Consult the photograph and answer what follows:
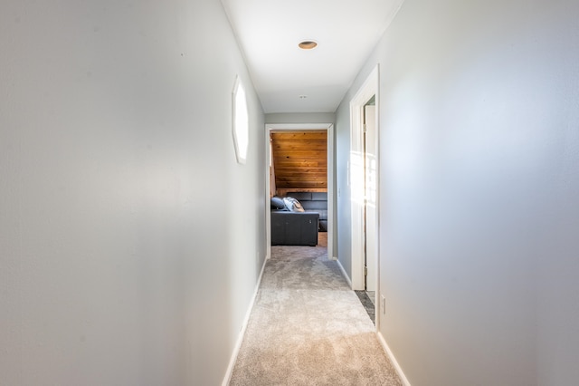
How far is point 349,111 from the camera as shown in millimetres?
3531

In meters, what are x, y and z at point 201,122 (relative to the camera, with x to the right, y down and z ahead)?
(-0.39, -0.31, 1.40)

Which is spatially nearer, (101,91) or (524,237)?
(101,91)

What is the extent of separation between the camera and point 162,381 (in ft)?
3.18

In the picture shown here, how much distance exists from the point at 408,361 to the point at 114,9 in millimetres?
2075

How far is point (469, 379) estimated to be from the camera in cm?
116

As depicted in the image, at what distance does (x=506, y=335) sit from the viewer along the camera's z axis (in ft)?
3.17

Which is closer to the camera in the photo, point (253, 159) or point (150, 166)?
point (150, 166)

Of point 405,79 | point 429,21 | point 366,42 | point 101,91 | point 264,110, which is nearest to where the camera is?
point 101,91

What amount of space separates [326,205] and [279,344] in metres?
6.50

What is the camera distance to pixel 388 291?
85.7 inches

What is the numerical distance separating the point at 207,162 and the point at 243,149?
3.52 feet

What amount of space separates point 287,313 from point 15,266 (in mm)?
2632

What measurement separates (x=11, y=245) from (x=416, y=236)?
1666 millimetres

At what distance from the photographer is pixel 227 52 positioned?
77.4 inches

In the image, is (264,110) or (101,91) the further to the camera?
(264,110)

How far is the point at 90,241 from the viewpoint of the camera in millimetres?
624

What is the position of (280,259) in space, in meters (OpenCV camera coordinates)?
(-0.15, 1.04, 4.86)

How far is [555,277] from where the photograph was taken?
78cm

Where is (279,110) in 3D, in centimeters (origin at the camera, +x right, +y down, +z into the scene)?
(-15, -119, 449)

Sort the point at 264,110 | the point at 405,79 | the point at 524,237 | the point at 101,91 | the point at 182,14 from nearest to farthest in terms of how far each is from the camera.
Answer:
the point at 101,91 < the point at 524,237 < the point at 182,14 < the point at 405,79 < the point at 264,110

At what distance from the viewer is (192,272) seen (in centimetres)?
126

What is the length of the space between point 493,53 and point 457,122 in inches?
11.8
